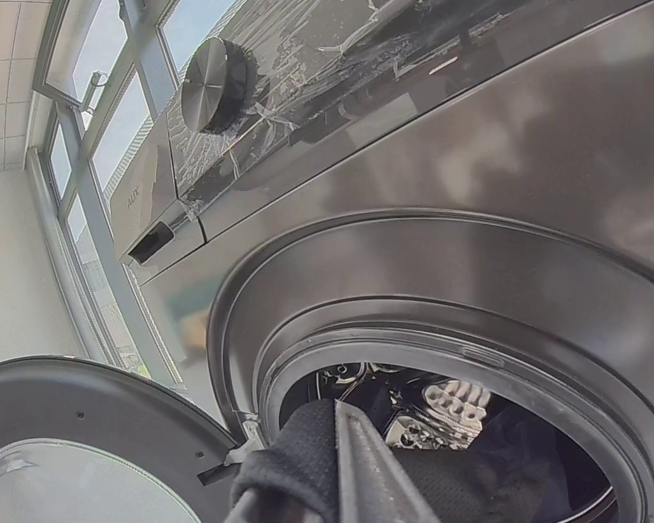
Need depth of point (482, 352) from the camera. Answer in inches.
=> 6 in
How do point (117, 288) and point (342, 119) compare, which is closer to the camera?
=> Point (342, 119)
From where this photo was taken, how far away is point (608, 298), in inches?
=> 4 in
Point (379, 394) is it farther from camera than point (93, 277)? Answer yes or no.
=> No
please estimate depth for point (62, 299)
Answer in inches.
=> 118 in
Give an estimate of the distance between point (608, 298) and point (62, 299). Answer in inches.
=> 163 in
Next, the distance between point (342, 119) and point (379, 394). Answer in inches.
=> 20 in
